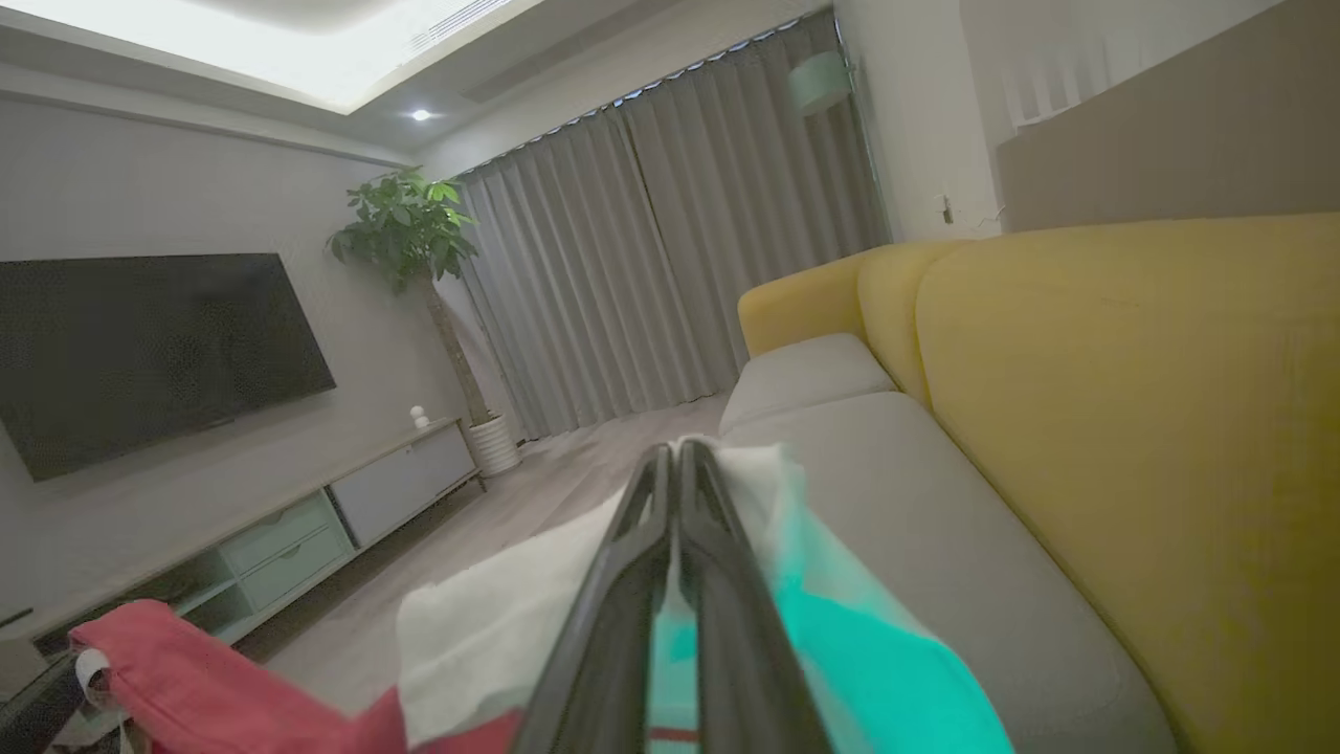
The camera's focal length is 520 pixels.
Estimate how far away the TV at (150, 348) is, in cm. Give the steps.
True size ~ 73.8 cm
Edges: (121, 257), (178, 435)
Size in the image = sqrt((178 - 121)**2 + (435 - 257)**2) = 187 px
Distance = focal length * true size / size in the image = 520 * 73.8 / 187 = 205.2 cm
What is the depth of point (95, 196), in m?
1.937
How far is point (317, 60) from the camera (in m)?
2.726
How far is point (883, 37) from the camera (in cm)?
214.9
